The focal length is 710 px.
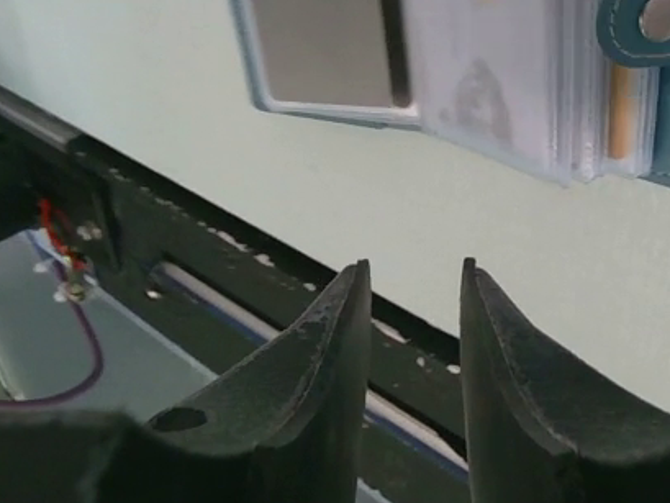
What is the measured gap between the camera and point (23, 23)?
0.408 m

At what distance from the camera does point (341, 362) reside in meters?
0.096

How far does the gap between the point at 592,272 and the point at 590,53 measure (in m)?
0.083

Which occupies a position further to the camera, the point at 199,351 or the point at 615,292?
the point at 199,351

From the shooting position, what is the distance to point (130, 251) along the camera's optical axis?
45.5 cm

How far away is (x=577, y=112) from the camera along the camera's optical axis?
162mm

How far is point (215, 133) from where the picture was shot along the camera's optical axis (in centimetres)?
32.6

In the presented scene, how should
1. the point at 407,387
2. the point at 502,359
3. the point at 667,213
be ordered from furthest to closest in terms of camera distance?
the point at 407,387 → the point at 667,213 → the point at 502,359

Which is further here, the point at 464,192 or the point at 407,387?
the point at 407,387

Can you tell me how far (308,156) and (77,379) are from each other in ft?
1.604

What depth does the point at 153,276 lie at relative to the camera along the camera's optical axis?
443mm

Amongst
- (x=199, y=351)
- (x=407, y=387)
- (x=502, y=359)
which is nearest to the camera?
(x=502, y=359)

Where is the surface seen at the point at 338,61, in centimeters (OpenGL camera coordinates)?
(0.1, 6.1, -22.4)

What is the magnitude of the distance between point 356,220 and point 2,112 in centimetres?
29.6

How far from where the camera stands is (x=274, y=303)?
1.188ft

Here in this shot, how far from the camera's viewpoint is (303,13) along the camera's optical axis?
0.726ft

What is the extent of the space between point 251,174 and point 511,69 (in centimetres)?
17.2

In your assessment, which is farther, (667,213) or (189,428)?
(667,213)

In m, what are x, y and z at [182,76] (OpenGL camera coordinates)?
(-0.067, 0.079, -0.321)

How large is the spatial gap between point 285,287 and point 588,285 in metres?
0.166

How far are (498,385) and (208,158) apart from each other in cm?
27.5

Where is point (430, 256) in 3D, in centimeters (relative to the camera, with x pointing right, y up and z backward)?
(3.6, -0.2, -26.5)

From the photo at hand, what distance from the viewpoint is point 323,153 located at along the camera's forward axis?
0.278 m
